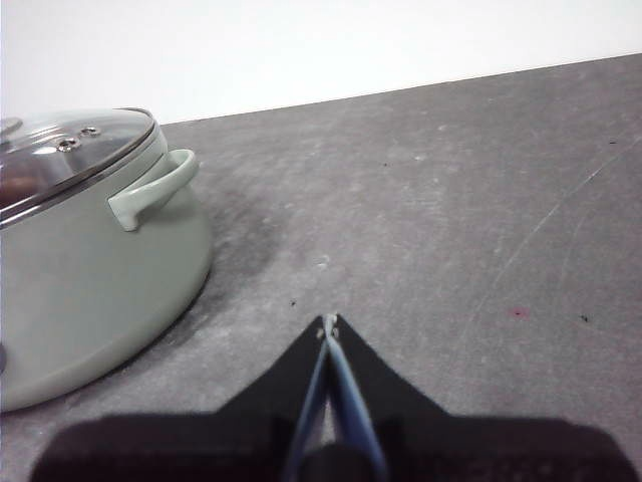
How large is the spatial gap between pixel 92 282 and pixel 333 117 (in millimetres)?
503

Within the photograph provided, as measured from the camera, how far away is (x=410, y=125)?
1.985 feet

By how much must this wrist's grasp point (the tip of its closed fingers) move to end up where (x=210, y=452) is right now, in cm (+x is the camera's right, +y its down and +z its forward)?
(-1.3, -0.2, -8.2)

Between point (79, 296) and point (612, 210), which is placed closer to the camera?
point (79, 296)

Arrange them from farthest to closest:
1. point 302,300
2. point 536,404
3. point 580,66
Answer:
point 580,66
point 302,300
point 536,404

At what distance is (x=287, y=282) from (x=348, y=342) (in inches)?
10.50

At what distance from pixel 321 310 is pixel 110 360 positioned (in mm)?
145

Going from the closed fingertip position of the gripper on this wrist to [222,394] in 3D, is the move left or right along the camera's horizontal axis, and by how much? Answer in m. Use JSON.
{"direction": "left", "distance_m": 0.068}

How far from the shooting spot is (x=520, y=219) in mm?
370

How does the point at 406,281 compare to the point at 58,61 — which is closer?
the point at 406,281

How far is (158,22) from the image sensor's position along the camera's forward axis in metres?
0.808

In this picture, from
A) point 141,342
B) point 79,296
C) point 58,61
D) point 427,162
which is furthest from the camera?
point 58,61

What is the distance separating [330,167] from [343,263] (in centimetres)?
20.6

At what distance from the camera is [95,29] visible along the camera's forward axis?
33.36 inches

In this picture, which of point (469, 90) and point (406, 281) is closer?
point (406, 281)

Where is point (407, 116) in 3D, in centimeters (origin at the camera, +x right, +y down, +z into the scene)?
(11.0, -17.2, 63.3)

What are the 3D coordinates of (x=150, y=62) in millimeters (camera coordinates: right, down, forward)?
(-336, -334, 858)

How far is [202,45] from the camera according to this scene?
0.812 metres

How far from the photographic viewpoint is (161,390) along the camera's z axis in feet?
0.991

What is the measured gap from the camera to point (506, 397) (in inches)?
9.44

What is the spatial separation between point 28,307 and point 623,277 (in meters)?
0.364

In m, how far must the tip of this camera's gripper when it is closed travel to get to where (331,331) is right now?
0.019

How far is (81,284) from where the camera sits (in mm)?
276

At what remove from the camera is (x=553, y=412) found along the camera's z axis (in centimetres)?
22.7

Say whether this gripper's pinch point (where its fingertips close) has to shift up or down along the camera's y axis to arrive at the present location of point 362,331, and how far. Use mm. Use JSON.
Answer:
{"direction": "down", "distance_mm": 36}

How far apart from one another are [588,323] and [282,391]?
244 mm

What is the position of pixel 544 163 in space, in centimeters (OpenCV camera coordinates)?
(20.7, -7.3, 43.7)
